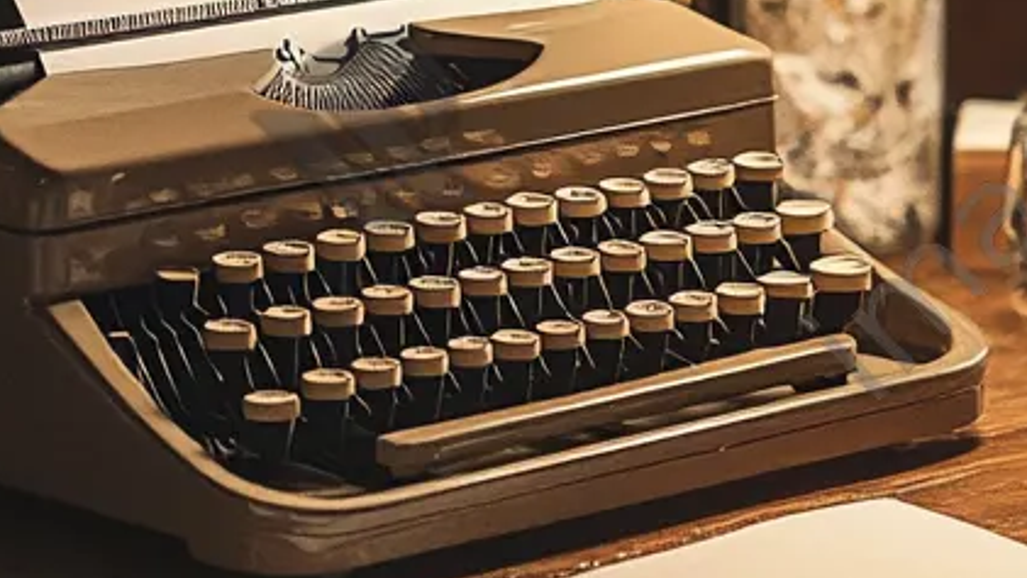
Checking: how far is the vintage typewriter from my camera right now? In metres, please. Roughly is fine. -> 1.6 m
